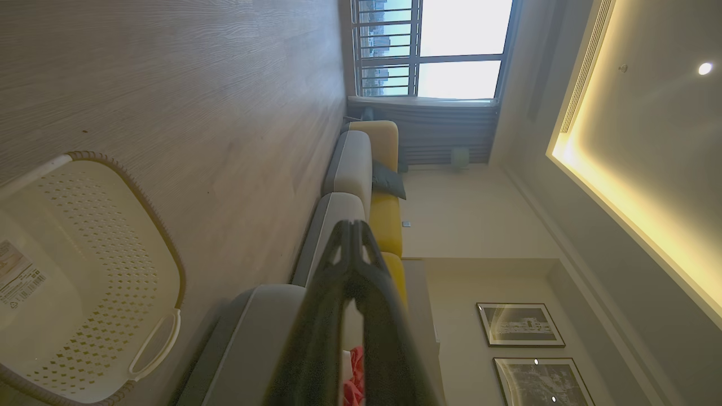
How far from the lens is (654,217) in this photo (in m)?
2.284

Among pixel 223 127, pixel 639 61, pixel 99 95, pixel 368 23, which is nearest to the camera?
pixel 99 95

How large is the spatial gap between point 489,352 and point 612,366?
0.928 metres

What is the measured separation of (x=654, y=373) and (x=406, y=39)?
14.184 ft

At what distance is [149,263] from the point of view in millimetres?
451

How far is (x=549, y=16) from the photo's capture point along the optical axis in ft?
11.413

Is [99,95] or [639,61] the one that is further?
[639,61]

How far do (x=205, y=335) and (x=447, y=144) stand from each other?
4.075 meters

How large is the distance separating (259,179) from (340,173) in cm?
115.0

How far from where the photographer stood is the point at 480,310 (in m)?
2.610

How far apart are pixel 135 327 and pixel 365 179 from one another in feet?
6.453

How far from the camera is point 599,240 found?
2.645m

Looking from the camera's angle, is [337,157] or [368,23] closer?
[337,157]

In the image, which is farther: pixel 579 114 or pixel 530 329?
pixel 579 114

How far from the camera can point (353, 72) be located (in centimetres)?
372.8

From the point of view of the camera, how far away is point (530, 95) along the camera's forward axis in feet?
13.015

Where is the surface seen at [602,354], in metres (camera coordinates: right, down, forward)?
(2.015, 1.335, 2.150)

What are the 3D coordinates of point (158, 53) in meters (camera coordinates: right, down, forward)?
(-0.451, -0.317, 0.608)

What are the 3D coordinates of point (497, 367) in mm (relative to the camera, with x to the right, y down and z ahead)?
(1148, 1430, 2199)

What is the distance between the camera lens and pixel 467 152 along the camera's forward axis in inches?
161.65

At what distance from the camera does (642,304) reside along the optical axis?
213.5 centimetres

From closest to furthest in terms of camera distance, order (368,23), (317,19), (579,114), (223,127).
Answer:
(223,127), (317,19), (579,114), (368,23)

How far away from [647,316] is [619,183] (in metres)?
1.258
